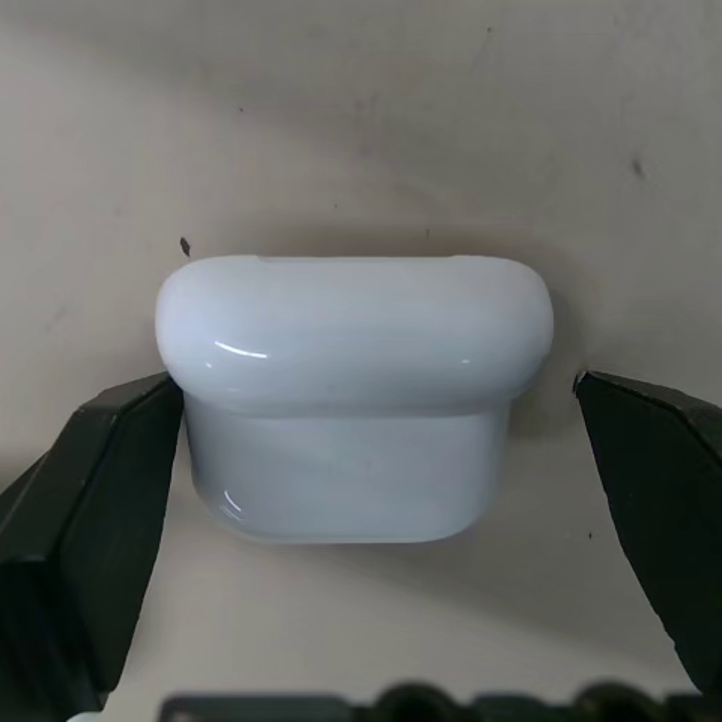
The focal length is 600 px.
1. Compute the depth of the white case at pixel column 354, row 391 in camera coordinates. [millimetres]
Depth: 75 millimetres.
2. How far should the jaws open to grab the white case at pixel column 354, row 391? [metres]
Around 0.046 metres across.
